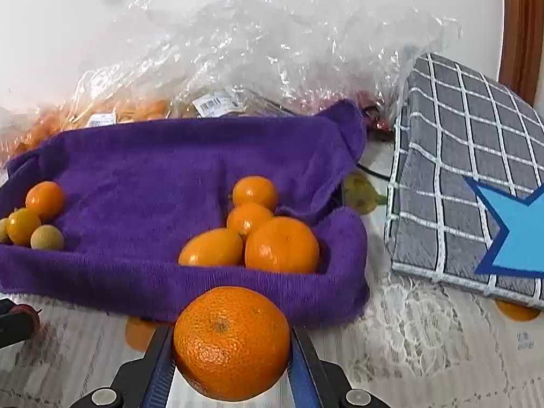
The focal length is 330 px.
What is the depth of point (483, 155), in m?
0.236
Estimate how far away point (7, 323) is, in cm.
15.7
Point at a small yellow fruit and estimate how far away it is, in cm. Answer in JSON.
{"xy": [47, 235], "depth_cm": 23.4}
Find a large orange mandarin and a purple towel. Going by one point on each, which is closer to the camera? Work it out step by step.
Large orange mandarin: pixel (231, 336), depth ≈ 10.1 cm
Purple towel: pixel (145, 186), depth ≈ 30.0 cm
Compare the depths: 10.1 < 30.0
Answer: large orange mandarin
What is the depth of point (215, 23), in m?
0.364
